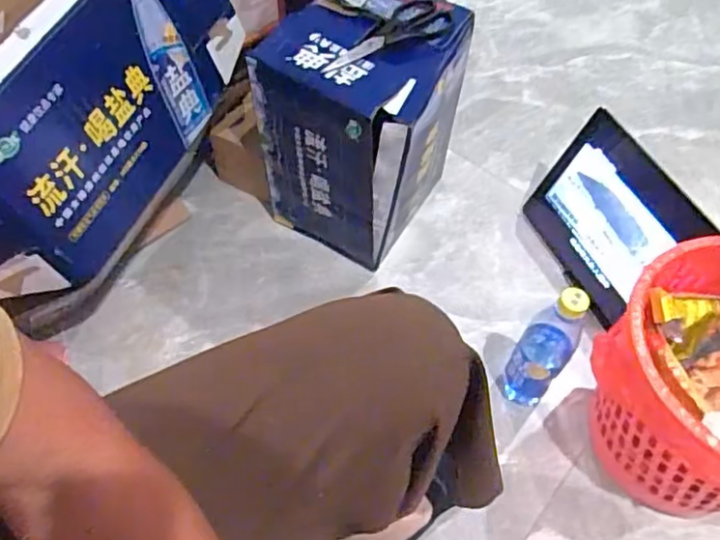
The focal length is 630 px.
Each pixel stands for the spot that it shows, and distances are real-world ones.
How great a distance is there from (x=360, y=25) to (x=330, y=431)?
0.64 metres

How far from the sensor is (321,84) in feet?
2.51

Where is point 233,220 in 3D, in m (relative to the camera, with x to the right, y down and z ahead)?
(-0.215, -0.084, 1.056)

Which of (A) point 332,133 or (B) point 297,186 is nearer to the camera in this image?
(A) point 332,133

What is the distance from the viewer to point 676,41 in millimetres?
1422

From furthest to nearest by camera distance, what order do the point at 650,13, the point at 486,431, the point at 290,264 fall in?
1. the point at 650,13
2. the point at 290,264
3. the point at 486,431

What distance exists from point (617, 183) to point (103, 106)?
0.70m

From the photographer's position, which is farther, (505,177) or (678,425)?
(505,177)

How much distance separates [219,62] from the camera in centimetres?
90.9

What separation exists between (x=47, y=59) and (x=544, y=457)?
0.78 metres

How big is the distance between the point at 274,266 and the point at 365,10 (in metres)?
0.41

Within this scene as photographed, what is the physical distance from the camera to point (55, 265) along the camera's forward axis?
2.410ft

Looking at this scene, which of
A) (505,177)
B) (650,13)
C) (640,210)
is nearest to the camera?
(640,210)

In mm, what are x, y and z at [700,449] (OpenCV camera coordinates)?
(323, 170, 618)

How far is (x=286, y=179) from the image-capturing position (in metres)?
0.93

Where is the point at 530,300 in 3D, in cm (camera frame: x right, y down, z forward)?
(26.1, 4.6, 98.5)

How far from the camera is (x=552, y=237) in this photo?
1.04 metres

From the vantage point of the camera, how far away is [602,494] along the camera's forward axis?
0.82m

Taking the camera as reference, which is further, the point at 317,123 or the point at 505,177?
the point at 505,177

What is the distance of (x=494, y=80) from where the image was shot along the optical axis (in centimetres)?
130.6

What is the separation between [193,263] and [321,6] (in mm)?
432

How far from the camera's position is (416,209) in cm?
103.3

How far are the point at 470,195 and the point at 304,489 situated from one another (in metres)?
0.80
